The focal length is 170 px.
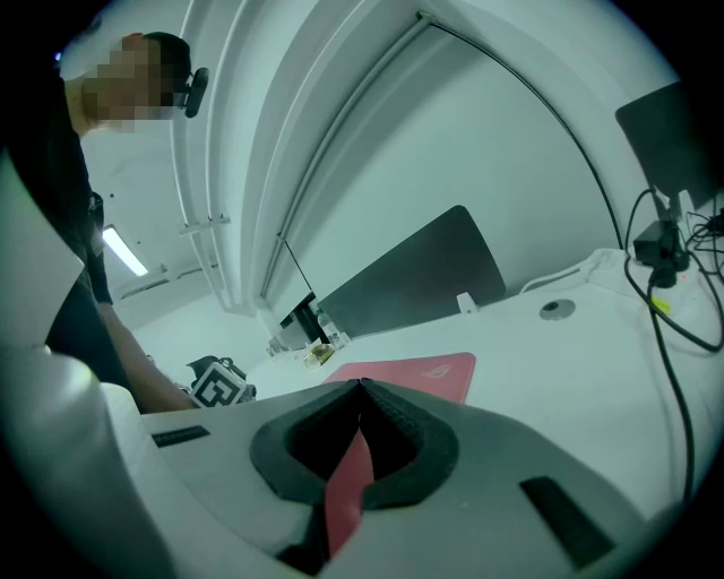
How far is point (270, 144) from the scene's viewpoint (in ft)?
2.59

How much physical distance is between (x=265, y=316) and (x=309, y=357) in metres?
2.40

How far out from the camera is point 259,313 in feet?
8.80

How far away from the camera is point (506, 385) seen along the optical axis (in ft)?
0.55

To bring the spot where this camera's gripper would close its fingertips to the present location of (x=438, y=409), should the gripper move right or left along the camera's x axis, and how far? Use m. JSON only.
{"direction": "right", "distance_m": 0.042}

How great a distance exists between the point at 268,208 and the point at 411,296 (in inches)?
47.84

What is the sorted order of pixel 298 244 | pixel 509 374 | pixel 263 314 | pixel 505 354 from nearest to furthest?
pixel 509 374 → pixel 505 354 → pixel 298 244 → pixel 263 314

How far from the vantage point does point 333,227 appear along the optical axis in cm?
100.5

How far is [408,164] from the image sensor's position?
58.4cm

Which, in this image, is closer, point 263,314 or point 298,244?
point 298,244

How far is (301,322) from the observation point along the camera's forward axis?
120.3 cm

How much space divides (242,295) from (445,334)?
328.7cm

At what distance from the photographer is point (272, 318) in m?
2.70

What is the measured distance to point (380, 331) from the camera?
66.5 centimetres

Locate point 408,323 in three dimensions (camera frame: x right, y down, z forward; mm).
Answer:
(158, 109, 559)

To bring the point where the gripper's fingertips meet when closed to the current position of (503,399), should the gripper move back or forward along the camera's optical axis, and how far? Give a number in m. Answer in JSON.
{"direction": "forward", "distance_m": 0.044}

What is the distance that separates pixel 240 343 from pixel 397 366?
3.60 m

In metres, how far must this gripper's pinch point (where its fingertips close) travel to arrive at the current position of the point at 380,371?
0.33

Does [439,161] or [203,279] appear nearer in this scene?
[439,161]

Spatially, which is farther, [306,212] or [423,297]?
[306,212]

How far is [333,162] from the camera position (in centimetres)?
80.9

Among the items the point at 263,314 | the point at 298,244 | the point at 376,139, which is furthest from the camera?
the point at 263,314

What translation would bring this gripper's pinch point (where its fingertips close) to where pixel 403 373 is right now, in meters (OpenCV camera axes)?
(0.094, 0.120, 0.229)

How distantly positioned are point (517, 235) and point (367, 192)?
659 millimetres

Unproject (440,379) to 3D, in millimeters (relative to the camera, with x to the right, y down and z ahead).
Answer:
(133, 148, 256)

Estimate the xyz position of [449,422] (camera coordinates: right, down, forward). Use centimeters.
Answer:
(3.6, 5.4, 5.6)

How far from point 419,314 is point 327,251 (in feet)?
2.67
